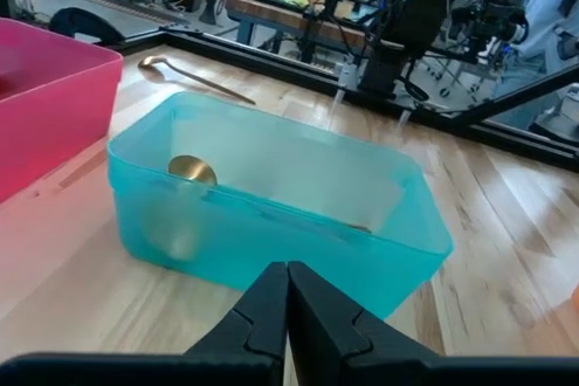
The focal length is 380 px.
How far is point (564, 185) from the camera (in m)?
0.53
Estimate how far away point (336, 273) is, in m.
0.20
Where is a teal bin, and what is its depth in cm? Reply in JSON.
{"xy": [314, 183], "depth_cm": 30.6}
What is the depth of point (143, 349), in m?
0.18
